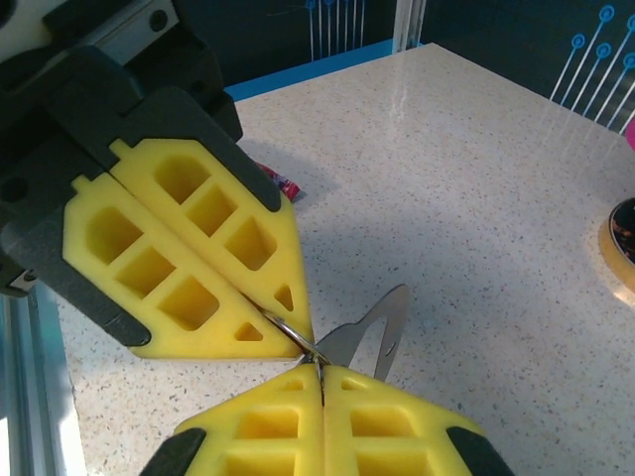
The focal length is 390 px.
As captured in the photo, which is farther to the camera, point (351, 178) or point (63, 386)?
point (351, 178)

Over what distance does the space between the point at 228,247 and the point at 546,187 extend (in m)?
0.469

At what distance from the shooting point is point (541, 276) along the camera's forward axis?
0.371 metres

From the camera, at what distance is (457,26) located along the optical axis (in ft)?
2.253

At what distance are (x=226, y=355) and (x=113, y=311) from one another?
0.026 metres

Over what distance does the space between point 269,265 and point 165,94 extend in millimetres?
47

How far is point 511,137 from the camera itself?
525 millimetres

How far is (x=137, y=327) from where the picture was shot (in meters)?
0.084

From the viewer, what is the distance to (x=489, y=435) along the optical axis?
27.8 cm

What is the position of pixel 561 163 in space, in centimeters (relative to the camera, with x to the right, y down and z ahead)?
(30.6, -10.0, 48.6)

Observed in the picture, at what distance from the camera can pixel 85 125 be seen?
0.086 metres

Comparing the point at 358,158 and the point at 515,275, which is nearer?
the point at 515,275

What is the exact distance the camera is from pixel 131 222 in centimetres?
8.7

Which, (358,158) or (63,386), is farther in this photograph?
(358,158)

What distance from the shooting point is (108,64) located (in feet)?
0.298

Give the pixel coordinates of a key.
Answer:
(375, 332)

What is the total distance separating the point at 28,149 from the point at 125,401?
0.270 meters

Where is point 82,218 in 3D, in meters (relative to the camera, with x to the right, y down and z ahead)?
(-0.051, -0.005, 0.084)
